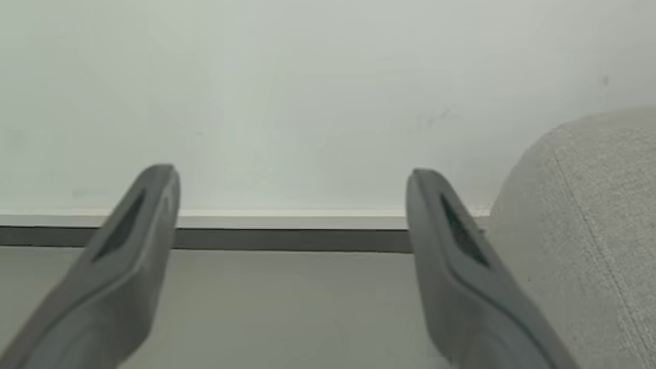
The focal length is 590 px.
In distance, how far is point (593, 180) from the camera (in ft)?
1.255

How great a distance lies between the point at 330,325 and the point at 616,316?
1.538 ft

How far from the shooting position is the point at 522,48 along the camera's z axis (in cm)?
65.7

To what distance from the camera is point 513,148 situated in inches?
28.73

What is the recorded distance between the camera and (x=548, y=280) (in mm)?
362

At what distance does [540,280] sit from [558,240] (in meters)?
0.028

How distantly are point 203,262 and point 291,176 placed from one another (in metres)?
0.192

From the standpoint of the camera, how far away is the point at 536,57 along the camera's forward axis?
662 millimetres

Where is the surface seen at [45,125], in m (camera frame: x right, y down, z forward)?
(-0.388, -0.081, 0.772)

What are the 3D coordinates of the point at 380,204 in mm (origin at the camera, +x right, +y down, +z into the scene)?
(70, 26, 798)

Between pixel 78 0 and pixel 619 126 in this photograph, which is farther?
pixel 78 0

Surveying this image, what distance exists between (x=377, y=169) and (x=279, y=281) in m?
0.207

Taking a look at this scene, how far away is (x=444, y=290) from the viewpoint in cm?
8.5

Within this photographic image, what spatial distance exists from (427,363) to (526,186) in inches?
12.29

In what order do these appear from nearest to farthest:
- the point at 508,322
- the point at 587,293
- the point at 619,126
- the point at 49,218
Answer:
the point at 508,322
the point at 587,293
the point at 619,126
the point at 49,218

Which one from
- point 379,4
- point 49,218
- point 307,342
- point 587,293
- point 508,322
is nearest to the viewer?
point 508,322

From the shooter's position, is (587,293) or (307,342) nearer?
(587,293)

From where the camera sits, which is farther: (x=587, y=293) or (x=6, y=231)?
(x=6, y=231)

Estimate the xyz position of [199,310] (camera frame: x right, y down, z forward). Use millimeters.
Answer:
(-170, 165, 768)

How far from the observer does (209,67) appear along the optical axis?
70.2 centimetres

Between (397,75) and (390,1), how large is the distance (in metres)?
0.089

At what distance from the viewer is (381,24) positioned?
65.5 centimetres

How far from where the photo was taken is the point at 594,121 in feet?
1.462
